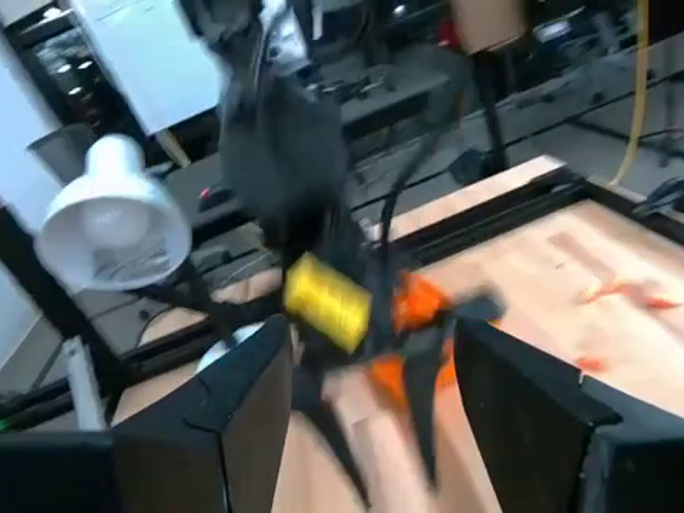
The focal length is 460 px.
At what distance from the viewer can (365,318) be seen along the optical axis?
9.69 inches

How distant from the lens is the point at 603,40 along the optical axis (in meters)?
3.290

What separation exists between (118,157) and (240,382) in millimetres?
459

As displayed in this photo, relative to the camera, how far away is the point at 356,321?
23.3 centimetres

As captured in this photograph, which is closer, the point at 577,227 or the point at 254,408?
the point at 254,408

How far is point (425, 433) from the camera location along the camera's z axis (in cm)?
26.8

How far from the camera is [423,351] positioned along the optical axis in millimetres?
266

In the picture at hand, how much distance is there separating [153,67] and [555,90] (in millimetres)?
2903

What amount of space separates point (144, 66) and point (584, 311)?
3011mm

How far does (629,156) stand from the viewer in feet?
7.985

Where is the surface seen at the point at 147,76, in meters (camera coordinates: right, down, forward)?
(-1.207, -1.118, 2.833)

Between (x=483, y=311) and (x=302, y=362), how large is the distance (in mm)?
110

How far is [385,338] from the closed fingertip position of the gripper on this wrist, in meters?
0.165

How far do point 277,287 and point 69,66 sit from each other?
3.218 m

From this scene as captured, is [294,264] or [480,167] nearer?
[294,264]

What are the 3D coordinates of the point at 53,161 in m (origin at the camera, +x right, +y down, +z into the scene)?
(-1.591, -0.522, 2.506)

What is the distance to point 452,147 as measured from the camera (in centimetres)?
331.9

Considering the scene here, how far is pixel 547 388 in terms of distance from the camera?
0.230 ft

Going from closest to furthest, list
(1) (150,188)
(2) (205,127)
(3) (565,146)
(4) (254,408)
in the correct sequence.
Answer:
(4) (254,408)
(1) (150,188)
(3) (565,146)
(2) (205,127)

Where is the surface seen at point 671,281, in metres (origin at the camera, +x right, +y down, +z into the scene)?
(0.340, 0.026, 0.476)

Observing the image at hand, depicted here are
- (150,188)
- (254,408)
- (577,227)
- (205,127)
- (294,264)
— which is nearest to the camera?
(254,408)

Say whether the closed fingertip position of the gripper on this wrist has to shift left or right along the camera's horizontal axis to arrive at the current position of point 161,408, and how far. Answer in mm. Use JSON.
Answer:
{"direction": "left", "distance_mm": 34}

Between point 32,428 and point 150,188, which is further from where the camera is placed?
point 32,428

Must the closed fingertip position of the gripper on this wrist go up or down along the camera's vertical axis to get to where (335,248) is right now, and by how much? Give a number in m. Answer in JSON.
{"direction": "up", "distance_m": 0.023}

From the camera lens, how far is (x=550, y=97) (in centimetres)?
353.3

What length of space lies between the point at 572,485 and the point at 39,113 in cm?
382.5

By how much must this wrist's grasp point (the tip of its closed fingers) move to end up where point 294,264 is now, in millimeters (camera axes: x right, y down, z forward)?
(-38, -14, 167)
